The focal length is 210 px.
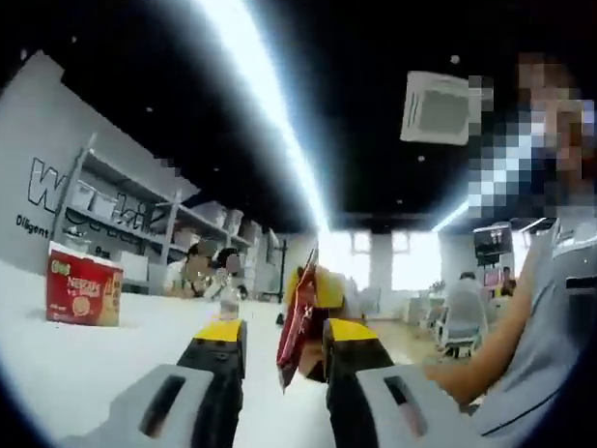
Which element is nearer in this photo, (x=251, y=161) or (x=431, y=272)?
(x=251, y=161)

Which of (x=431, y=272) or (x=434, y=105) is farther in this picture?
(x=431, y=272)

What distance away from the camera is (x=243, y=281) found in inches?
173.42

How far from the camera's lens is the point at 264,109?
205.0 cm

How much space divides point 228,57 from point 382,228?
4932mm

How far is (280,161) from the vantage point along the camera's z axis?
3.01m

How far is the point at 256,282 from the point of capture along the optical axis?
4638mm

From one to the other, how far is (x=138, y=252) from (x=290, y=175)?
2.71 m

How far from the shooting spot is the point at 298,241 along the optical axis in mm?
5349

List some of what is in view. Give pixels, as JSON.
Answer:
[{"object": "red coffee box", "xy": [83, 285]}, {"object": "white bench", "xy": [76, 371]}]

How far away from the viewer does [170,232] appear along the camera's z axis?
7.309ft

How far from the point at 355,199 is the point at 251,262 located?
8.991ft

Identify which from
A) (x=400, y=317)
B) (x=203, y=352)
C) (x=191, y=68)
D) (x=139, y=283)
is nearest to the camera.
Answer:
(x=203, y=352)

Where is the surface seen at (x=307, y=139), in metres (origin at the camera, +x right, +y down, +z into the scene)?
(0.124, -1.094, 2.498)

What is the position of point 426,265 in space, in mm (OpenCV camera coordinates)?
(3274, 1036, 4380)

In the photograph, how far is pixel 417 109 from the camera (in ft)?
5.09

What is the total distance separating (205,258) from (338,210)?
3.54 meters

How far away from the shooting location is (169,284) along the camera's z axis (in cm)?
129.3
